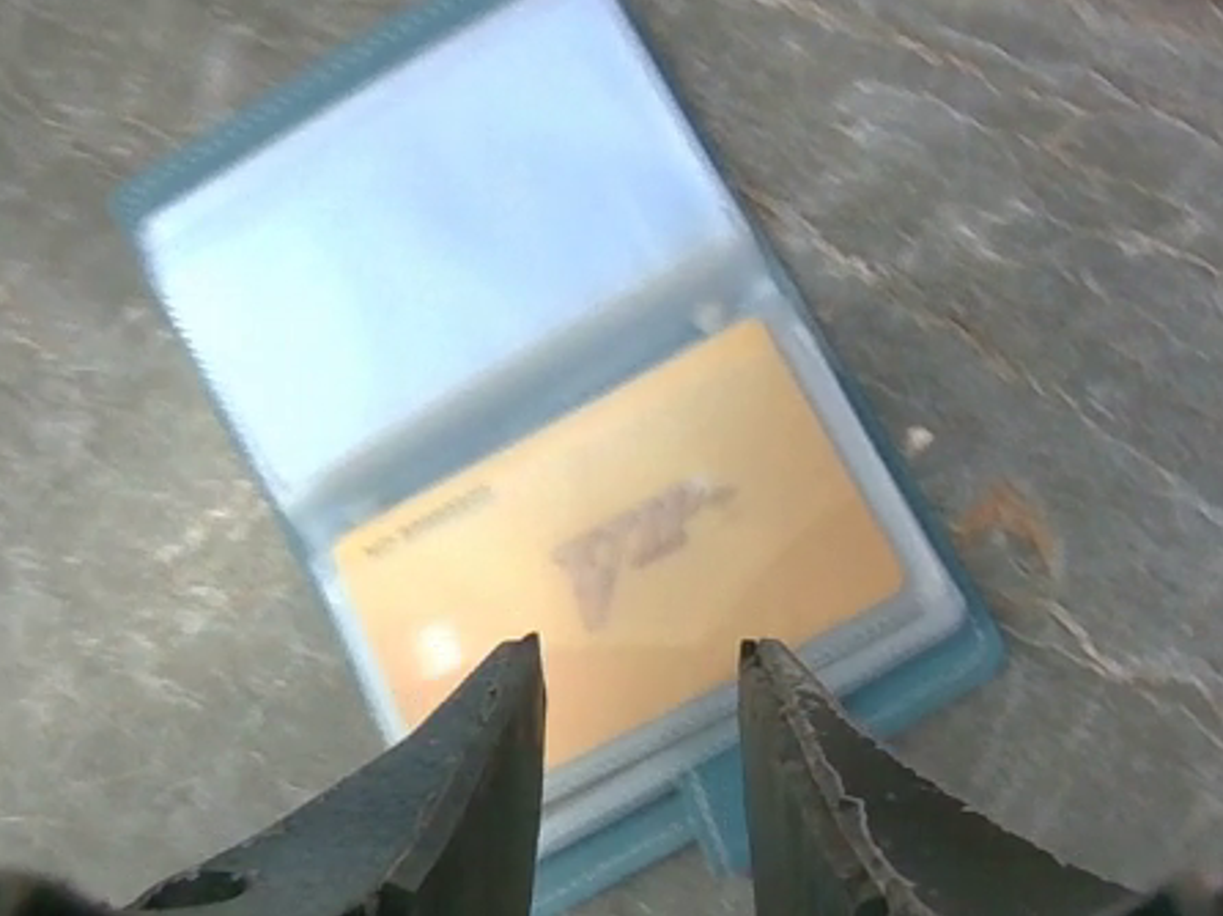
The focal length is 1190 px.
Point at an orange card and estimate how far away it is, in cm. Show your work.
Location: (662, 533)
Opposite edges: (387, 689), (834, 449)
Span in pixels = sqrt((834 - 387)**2 + (689 - 449)**2) = 507 px
Actual span ~ 8.6 cm
Depth = focal length * actual span / span in pixels = 1190 * 8.6 / 507 = 20.2 cm
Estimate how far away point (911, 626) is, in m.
0.194
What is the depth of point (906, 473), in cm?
21.0
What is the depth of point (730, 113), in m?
0.219
